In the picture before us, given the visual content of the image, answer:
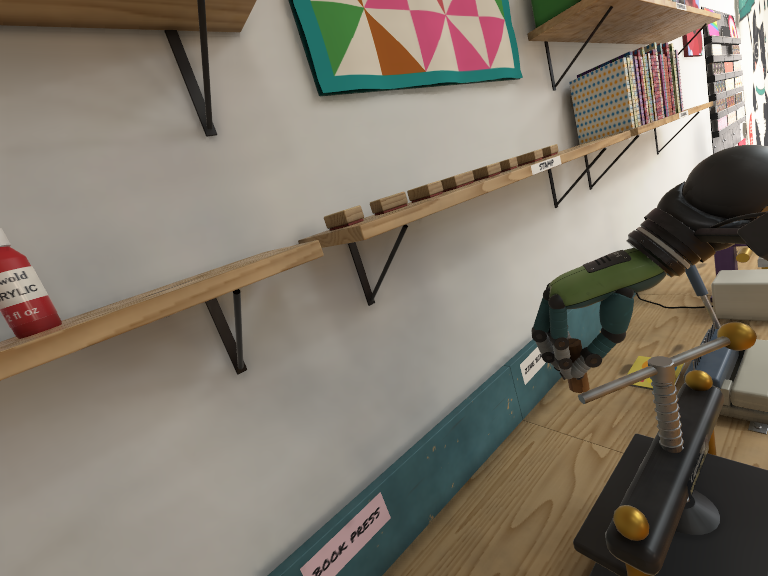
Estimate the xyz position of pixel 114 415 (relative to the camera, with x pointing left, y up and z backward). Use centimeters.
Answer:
(34.2, -16.2, -45.3)

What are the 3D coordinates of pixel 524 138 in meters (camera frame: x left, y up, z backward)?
(-0.398, 0.423, -1.011)

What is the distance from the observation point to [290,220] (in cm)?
59.3

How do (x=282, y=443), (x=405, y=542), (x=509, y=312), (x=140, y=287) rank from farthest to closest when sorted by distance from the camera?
(x=509, y=312), (x=405, y=542), (x=282, y=443), (x=140, y=287)

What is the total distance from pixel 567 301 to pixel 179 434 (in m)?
0.526

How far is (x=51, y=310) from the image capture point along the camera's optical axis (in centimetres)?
34.0

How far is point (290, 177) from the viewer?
0.593m

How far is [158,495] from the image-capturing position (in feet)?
1.581

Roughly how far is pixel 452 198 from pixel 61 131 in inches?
19.91

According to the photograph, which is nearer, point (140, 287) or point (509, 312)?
point (140, 287)

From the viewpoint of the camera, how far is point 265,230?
0.568m

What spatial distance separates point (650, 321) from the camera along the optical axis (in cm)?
119.7

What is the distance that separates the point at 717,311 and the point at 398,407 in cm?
105.9

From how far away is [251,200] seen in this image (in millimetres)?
555

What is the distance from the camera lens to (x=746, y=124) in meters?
2.943

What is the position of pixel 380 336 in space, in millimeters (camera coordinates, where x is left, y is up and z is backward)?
(7, -96, -707)

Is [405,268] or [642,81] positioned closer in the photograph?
[405,268]

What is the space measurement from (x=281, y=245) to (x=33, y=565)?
48.5 cm

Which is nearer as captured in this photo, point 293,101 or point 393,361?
point 293,101

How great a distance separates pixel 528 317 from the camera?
1.028m

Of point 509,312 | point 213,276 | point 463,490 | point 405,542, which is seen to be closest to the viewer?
point 213,276

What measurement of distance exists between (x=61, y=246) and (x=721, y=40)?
3.549 meters

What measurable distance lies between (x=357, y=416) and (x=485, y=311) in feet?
1.402
